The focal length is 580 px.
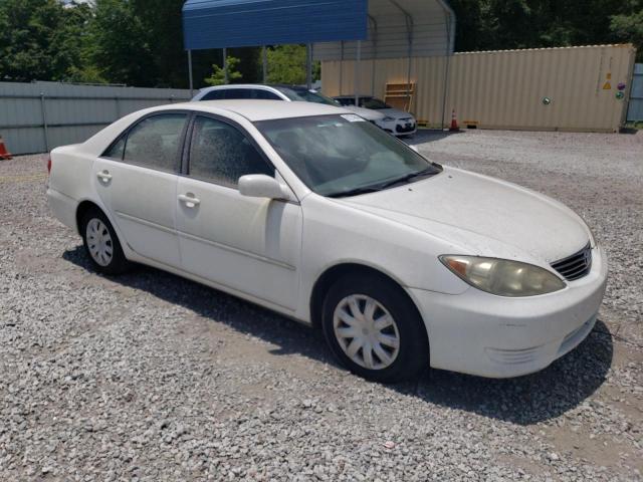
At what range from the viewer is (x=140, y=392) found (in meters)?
3.33

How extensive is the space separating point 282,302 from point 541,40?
33433 millimetres

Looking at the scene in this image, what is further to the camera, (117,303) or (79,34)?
(79,34)

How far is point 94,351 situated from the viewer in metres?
3.81

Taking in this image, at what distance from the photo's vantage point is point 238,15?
63.3 ft

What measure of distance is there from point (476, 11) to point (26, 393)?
1290 inches

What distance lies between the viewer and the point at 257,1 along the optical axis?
18.6 meters

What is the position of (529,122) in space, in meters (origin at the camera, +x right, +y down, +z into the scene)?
(7.47, -4.27, 20.94)

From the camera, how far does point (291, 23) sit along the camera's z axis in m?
17.9

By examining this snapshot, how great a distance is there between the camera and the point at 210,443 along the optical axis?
2.87m

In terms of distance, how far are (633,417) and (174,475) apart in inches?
93.0

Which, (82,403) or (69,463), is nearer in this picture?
(69,463)

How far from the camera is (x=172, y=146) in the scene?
4477mm

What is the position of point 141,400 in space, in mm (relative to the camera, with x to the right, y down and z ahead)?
(-1004, 887, 3252)

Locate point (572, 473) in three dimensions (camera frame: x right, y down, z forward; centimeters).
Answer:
(114, 106, 265)

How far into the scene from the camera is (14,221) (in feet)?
24.2

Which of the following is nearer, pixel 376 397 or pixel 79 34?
pixel 376 397

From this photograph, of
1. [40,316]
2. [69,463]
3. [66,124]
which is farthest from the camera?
[66,124]

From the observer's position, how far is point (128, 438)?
9.59ft

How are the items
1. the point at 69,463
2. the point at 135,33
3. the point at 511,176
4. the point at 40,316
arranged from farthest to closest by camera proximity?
1. the point at 135,33
2. the point at 511,176
3. the point at 40,316
4. the point at 69,463

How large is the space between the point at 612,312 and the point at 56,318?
4153 mm

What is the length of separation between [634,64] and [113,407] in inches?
853

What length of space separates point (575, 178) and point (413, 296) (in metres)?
8.49
